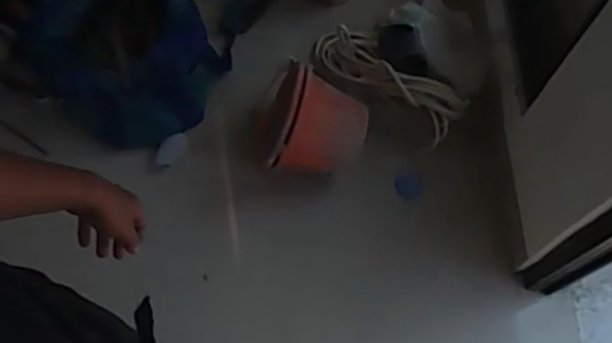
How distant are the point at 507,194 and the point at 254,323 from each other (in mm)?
607

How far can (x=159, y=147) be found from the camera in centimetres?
155.6

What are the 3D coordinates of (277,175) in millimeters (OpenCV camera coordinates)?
(-66, 8, 1522)

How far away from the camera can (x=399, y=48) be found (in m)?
1.591

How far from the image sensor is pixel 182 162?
60.42 inches

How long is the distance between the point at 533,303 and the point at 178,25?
38.56 inches

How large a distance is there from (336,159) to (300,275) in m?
0.272

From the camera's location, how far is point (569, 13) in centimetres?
142.3

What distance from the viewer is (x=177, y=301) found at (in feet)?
4.780

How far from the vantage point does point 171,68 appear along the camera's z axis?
5.032ft

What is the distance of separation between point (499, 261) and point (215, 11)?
89.7 cm

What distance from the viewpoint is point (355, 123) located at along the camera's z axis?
4.884 feet

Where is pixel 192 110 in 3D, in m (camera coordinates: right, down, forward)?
(-0.266, -0.144, 1.550)

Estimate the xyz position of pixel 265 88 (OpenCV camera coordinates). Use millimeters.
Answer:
(-94, -189, 1516)

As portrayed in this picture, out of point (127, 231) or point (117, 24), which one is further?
point (117, 24)

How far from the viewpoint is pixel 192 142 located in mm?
1550

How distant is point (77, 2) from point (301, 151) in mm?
645

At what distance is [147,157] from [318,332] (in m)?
0.561

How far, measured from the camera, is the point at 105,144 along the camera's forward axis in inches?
61.02

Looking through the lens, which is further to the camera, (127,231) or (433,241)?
(433,241)
